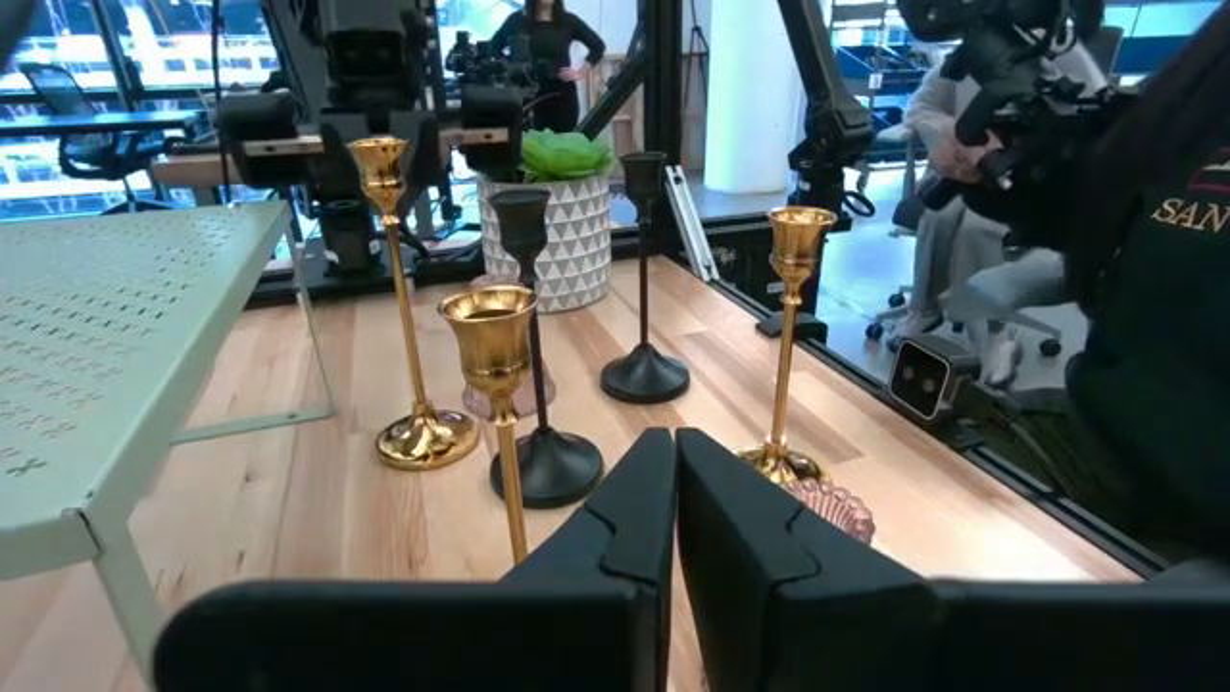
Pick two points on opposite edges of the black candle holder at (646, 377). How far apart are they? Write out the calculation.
Actual span: about 17.6 cm
Opposite edges: (644, 152), (644, 402)
Span in pixels = 402 - 152 = 250 px
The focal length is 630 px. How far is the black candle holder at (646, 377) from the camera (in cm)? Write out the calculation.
Depth = focal length * actual span / span in pixels = 630 * 17.6 / 250 = 44.4 cm
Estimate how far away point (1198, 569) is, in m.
0.29
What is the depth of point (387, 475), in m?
0.39
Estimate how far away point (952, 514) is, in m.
0.34
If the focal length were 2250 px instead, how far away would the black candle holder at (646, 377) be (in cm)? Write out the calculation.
Depth = focal length * actual span / span in pixels = 2250 * 17.6 / 250 = 158.4 cm
